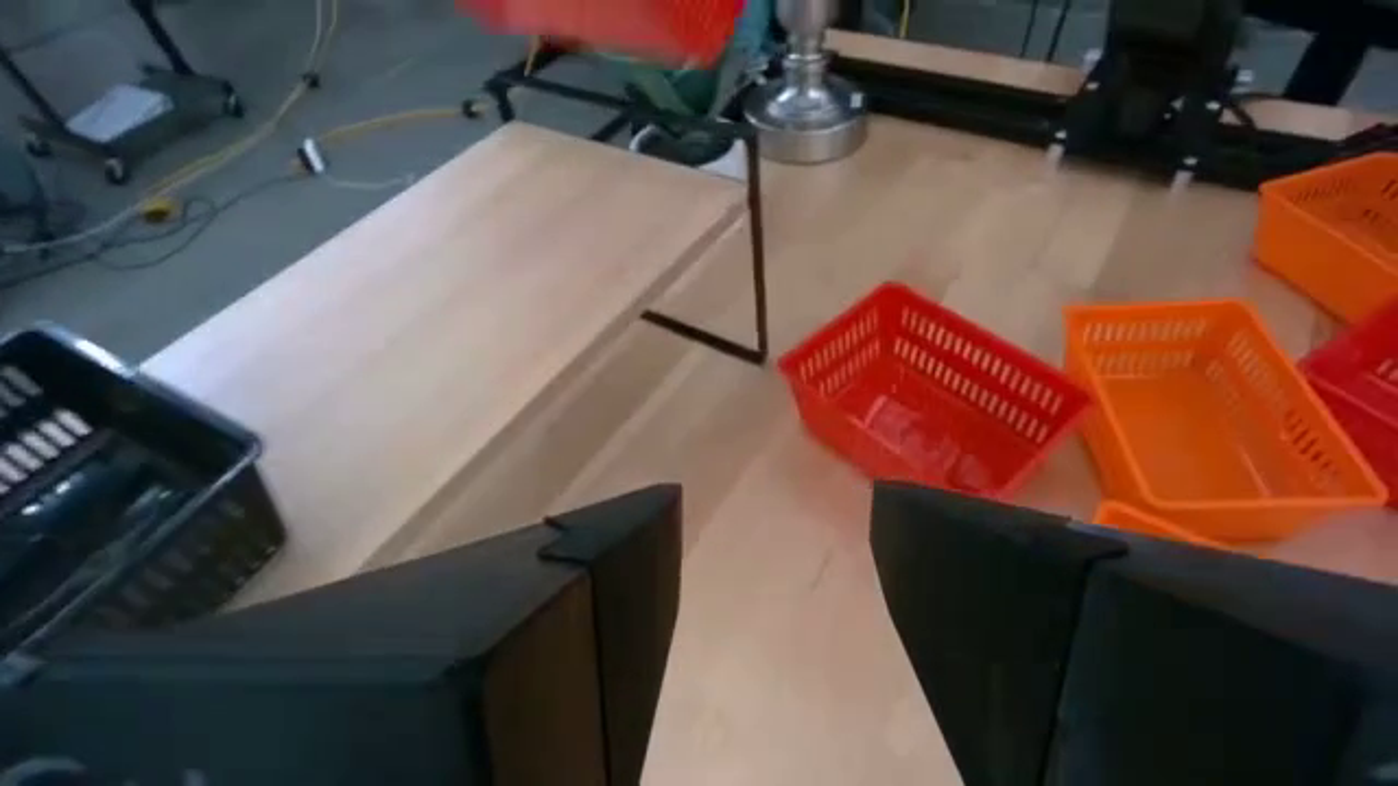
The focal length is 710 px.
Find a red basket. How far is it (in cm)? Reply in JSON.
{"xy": [929, 400], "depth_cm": 48.7}
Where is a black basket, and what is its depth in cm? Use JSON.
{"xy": [123, 568], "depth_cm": 20.3}
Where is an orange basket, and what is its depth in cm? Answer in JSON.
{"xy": [1342, 195], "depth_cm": 54.7}
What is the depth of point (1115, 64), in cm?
62.5
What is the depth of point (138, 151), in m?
2.09
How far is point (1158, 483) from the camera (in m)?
0.43
